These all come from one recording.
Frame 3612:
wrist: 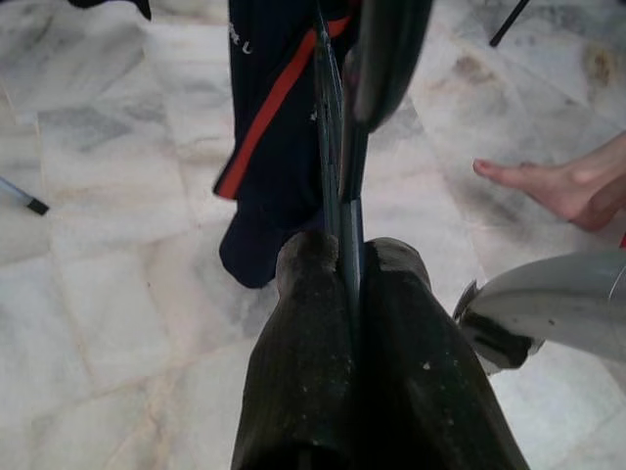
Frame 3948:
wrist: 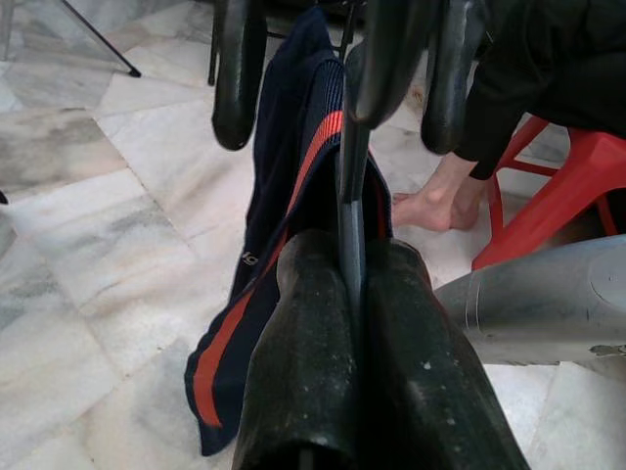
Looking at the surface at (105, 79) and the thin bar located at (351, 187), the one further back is the surface at (105, 79).
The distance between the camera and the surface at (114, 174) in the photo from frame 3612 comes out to 82.7 cm.
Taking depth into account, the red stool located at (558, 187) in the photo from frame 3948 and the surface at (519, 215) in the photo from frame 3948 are 11.5 cm apart.
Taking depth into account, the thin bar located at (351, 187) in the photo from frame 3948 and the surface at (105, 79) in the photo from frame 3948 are 144.9 cm apart.
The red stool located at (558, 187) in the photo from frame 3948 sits 79.4 cm from the camera.
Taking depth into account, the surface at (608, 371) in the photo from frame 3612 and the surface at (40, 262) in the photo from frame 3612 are 119.0 cm apart.
